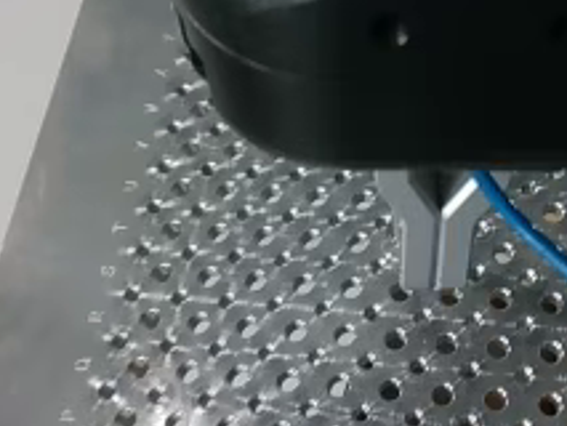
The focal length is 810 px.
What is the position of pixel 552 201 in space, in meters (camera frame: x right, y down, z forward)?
(0.112, -0.005, 0.327)

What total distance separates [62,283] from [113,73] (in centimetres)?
10.6

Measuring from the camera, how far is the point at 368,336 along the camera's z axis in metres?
0.316

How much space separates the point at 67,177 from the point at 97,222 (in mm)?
28

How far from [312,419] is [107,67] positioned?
0.195 meters

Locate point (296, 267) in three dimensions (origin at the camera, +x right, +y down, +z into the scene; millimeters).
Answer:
(6, 23, 335)

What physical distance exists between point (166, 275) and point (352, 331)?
0.271 feet

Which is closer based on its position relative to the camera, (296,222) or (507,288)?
(507,288)

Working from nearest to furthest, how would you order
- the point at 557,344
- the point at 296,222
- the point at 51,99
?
the point at 557,344, the point at 296,222, the point at 51,99

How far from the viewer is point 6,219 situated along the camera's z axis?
14.94 inches

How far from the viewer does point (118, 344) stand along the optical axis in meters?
0.334

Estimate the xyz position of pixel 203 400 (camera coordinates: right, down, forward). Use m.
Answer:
(-0.031, 0.073, 0.318)

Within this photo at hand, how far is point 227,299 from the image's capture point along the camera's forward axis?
1.104 ft

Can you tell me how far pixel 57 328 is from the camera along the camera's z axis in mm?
341

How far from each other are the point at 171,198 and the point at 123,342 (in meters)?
0.065

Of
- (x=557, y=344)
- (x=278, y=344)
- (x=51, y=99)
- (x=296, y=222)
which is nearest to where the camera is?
(x=557, y=344)

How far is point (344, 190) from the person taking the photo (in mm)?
346

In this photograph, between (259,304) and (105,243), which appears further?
(105,243)

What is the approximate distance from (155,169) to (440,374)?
0.155 m

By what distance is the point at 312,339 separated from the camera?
1.051ft

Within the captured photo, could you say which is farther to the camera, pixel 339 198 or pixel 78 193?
pixel 78 193

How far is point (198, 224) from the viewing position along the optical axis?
351mm

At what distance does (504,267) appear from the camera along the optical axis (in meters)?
0.319
